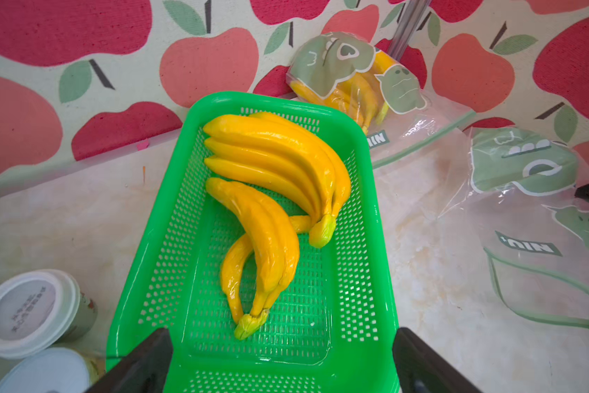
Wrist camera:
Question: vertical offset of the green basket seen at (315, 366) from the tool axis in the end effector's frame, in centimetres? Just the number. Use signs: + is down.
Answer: 20.3

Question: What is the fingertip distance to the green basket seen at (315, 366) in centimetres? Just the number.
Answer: 23.3

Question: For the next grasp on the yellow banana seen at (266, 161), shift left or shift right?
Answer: left

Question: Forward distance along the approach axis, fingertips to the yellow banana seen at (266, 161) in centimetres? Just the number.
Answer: 26.9

